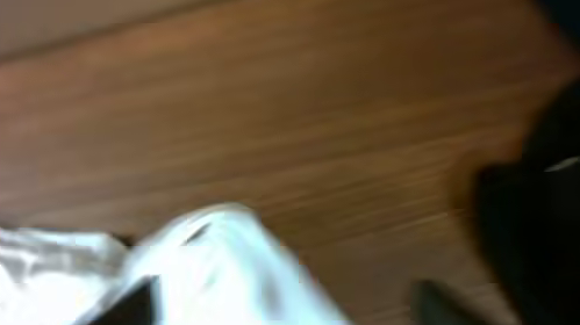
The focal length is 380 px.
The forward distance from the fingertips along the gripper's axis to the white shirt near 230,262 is 0.086 metres.
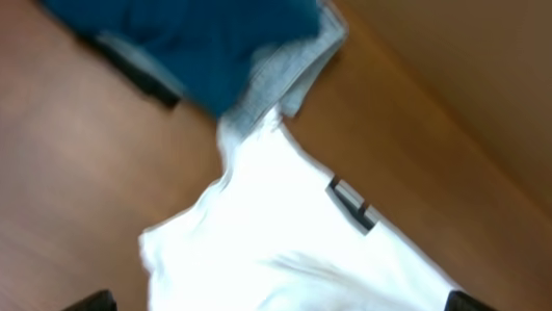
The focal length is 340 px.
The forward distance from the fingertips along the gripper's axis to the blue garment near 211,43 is 0.299 metres.
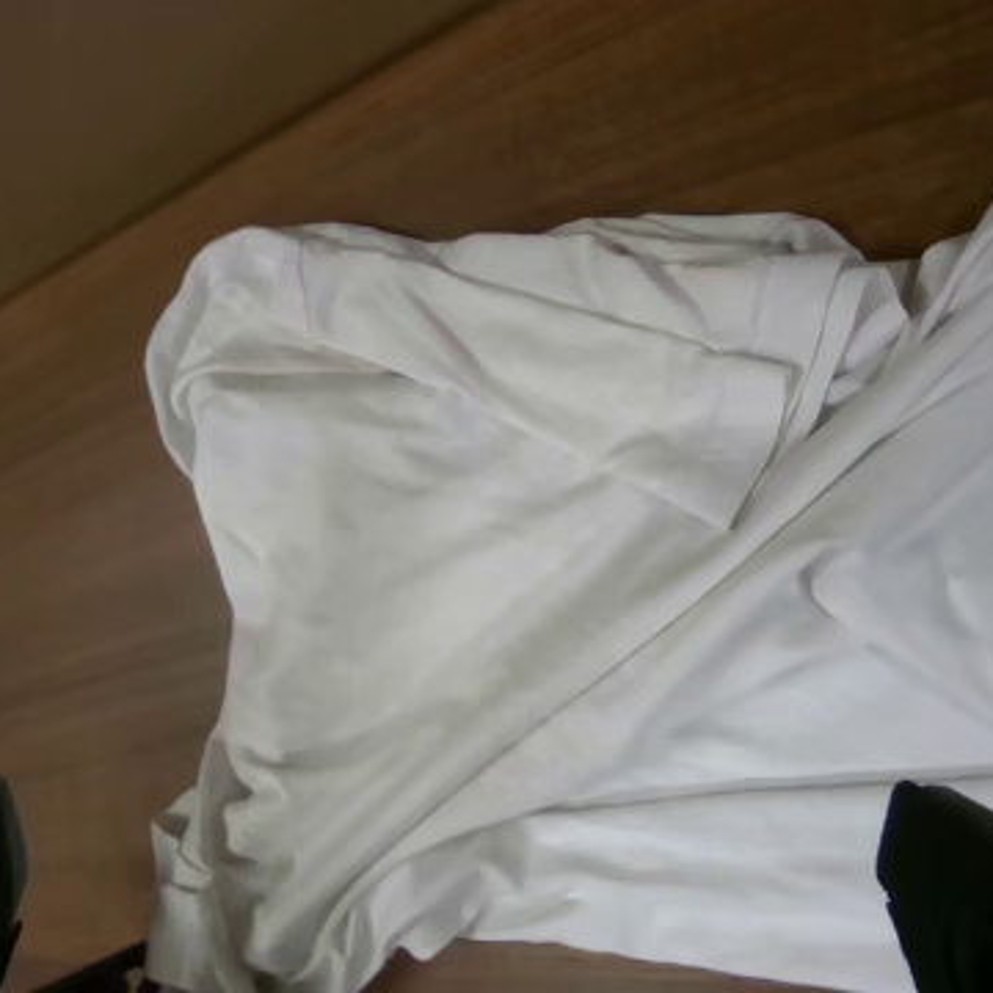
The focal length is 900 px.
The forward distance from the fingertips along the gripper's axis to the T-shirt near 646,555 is 0.214 metres.
